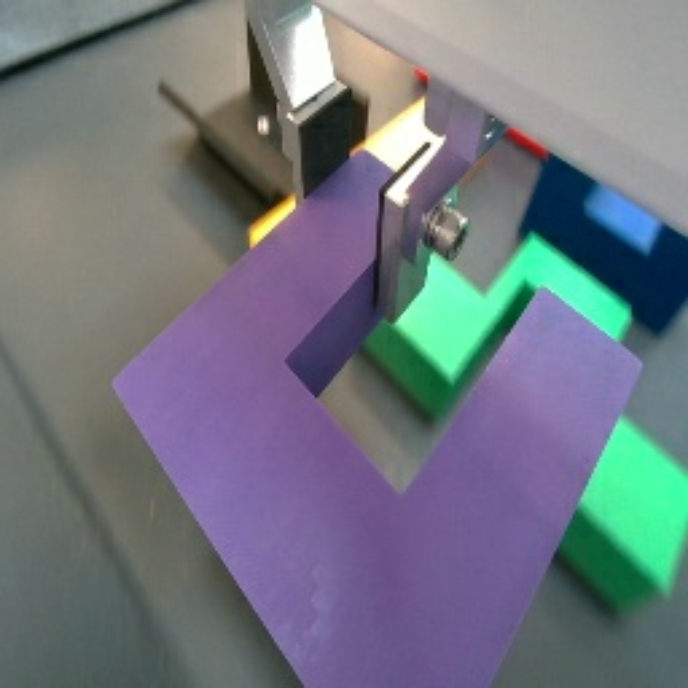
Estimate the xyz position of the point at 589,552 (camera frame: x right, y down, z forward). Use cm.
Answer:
(10.9, 6.8, 17.9)

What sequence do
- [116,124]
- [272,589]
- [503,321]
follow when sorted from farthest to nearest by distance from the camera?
[116,124]
[503,321]
[272,589]

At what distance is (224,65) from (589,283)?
0.325 meters

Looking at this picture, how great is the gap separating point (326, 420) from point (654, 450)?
0.162 m

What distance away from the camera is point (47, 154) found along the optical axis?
30.5 centimetres

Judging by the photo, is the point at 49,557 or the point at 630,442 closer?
the point at 49,557

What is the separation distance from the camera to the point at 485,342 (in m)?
0.228

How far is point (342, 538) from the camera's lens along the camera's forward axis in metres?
0.101

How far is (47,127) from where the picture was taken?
319 millimetres

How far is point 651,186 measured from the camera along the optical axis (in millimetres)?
58

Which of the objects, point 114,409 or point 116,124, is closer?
point 114,409

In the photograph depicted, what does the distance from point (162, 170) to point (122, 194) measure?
0.031m

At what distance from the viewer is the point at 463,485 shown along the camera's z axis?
10.5 cm

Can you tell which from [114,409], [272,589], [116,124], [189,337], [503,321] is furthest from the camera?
[116,124]

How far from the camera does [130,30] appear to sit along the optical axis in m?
0.394

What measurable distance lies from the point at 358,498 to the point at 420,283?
6.6 centimetres

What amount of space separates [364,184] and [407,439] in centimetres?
10.5

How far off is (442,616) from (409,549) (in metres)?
0.013

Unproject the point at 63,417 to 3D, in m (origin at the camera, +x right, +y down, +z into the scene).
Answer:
(-0.138, 0.028, 0.210)

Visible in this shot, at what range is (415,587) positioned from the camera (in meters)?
0.096

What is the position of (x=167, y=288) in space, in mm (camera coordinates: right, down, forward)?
(-102, -25, 252)

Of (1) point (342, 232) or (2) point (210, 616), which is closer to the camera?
(1) point (342, 232)

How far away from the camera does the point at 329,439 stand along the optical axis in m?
0.112
